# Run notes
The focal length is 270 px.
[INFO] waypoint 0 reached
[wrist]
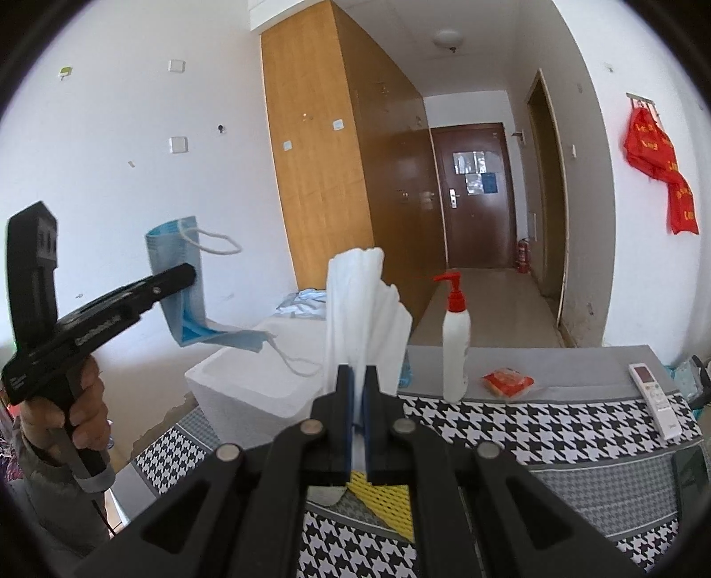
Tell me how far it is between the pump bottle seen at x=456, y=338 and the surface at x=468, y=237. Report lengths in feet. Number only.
11.7
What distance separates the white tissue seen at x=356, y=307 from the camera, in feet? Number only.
0.5
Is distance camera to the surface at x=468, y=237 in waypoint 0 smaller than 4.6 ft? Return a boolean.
False
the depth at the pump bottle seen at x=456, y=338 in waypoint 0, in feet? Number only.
1.2
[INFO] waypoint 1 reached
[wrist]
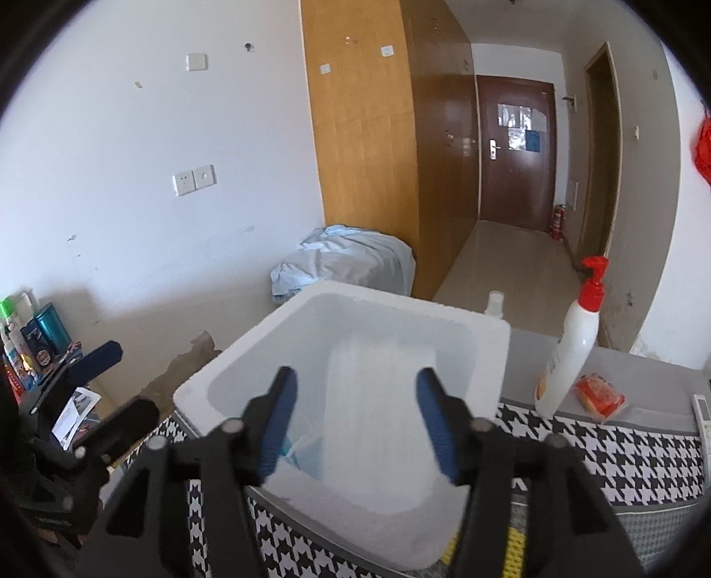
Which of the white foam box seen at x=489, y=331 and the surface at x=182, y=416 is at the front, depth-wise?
white foam box seen at x=489, y=331
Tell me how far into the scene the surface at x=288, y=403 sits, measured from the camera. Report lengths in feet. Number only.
0.3
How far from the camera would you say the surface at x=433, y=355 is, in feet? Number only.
0.7
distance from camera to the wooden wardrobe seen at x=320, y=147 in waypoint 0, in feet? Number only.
4.4
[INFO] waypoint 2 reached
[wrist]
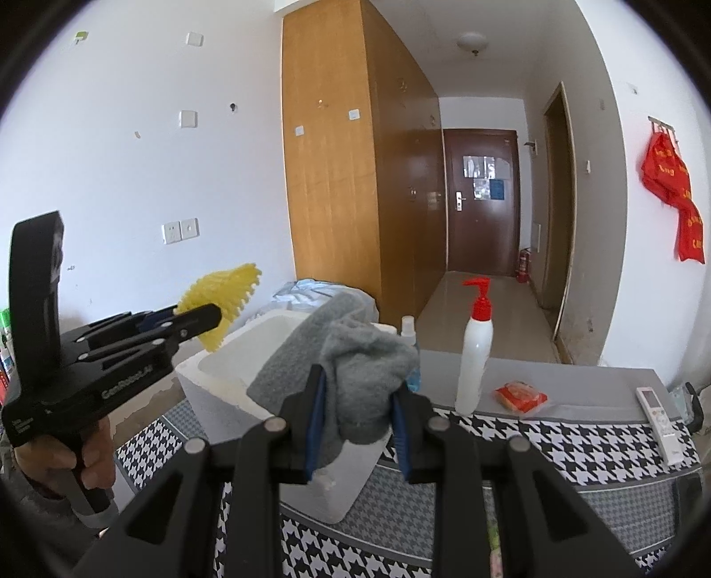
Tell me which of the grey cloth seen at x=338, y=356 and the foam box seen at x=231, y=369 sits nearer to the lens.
grey cloth
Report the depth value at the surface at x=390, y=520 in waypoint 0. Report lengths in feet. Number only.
0.7
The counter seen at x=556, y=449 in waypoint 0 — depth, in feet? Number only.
0.8
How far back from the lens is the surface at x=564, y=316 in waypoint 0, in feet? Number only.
5.4
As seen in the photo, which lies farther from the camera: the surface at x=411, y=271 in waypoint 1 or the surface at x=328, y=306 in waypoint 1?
surface at x=411, y=271 in waypoint 1
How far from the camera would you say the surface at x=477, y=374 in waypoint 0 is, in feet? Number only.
1.4
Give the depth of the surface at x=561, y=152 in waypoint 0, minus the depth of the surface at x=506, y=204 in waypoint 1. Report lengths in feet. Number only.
-5.8
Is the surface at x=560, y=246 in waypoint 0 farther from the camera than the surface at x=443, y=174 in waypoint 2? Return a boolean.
False
